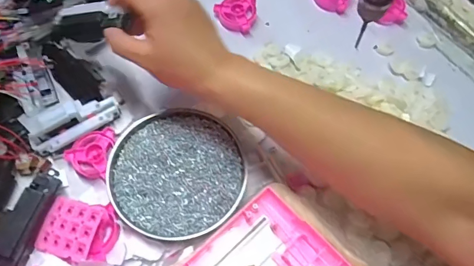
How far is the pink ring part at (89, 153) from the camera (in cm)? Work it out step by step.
Edge pixels: (103, 128), (103, 179)
Physical size ~ 5.4 cm
Size in the image = 179 - 128 = 51 px
Focal length ~ 400 px
Depth = focal length * physical size / size in the image = 400 * 5.4 / 51 = 42.4 cm
